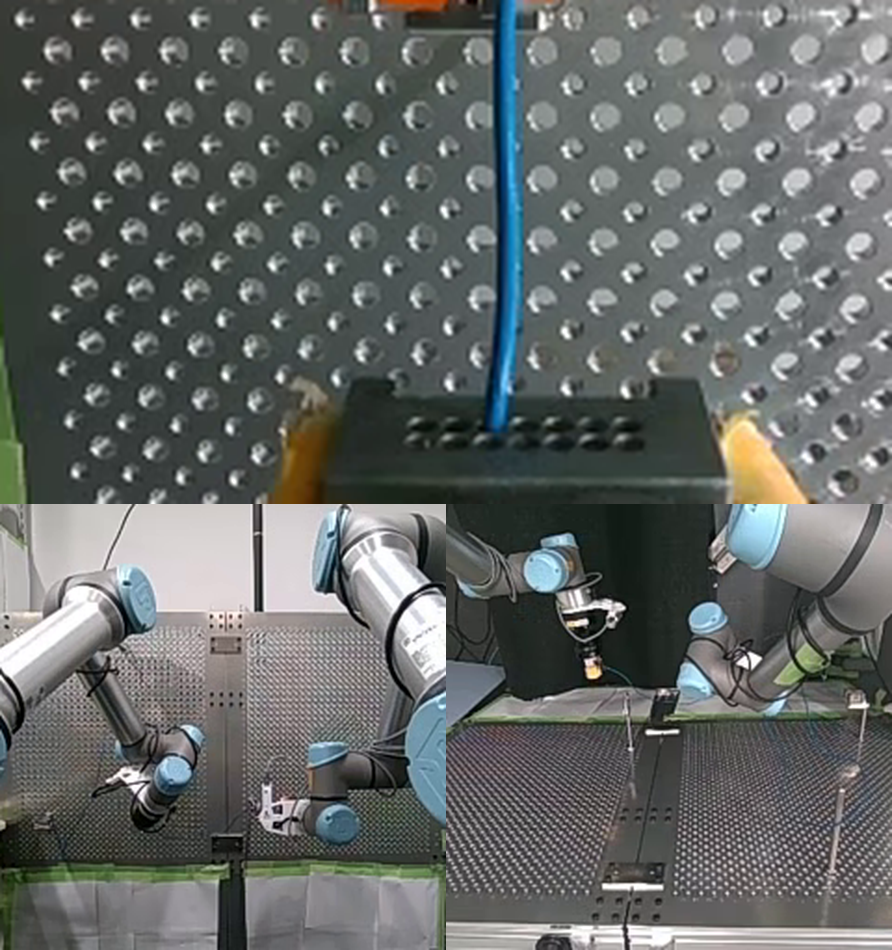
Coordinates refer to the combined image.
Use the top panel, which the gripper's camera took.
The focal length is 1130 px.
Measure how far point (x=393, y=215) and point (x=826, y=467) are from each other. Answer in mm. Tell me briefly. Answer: roughly 166 mm
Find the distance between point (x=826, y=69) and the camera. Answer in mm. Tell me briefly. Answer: Depth: 339 mm.
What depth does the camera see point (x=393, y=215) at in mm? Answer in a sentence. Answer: The camera is 375 mm from point (x=393, y=215).
